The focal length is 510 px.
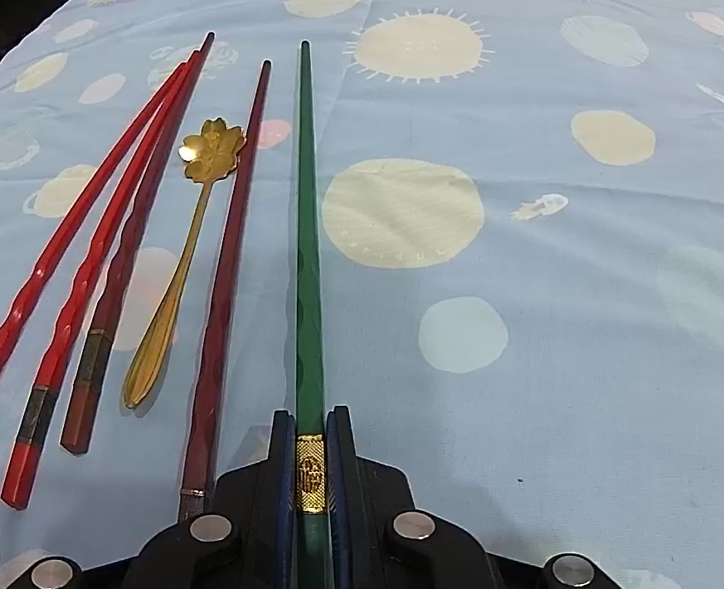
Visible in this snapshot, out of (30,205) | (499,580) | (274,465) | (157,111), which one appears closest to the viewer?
(499,580)

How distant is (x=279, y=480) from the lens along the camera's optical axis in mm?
88

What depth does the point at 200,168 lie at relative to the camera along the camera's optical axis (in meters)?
0.19

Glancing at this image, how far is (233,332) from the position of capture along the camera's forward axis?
0.488 feet

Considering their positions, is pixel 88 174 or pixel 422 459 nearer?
pixel 422 459

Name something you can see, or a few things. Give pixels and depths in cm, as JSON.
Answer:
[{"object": "spoon", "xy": [211, 153], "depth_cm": 19.0}, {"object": "cloth", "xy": [641, 284], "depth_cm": 14.2}, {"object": "green chopstick", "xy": [307, 225], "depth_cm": 16.6}]

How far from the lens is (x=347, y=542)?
7.4cm

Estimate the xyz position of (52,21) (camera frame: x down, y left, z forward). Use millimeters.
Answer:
(-251, 273, 355)

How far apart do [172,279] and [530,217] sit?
12.0 cm

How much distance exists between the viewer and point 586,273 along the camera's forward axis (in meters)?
0.15

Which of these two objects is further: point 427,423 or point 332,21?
point 332,21

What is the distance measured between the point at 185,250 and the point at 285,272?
0.128 feet

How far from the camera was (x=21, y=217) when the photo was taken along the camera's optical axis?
195 mm

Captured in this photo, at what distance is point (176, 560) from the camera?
0.06 metres

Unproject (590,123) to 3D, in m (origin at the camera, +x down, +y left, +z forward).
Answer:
(-0.068, -0.093, 0.185)

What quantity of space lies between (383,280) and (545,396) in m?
0.06

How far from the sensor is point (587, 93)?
196mm

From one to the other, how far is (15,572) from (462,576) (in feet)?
0.43
